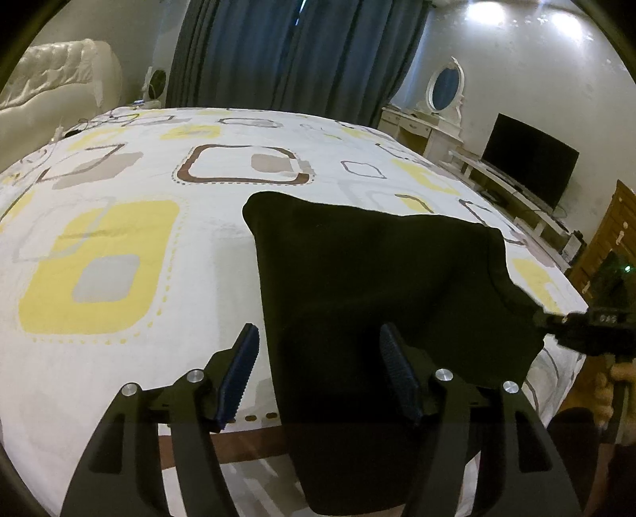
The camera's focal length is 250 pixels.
- How far away from the viewer does the patterned bedsheet seen at (119, 222) sit in centimeters?
- approx. 21.7 cm
- What depth would a depth sensor at the camera report for the spot at (256, 458) in centimeters?
- approx. 9.7 cm
- Which lies at the greater depth: the spot at (428, 82) or the spot at (276, 204)?
- the spot at (428, 82)
- Checking: how far is the spot at (119, 238) from my camera right now in centimeters?
- approx. 19.9 cm
- From the camera's point of view, how much farther is the spot at (395, 100) than the spot at (502, 394) in centimeters?
- approx. 255.8 cm
- I need the actual distance from the patterned bedsheet seen at (119, 222) to the spot at (428, 82), not the on-screen one. Report lengths in centimeters.
- approx. 347.6 cm
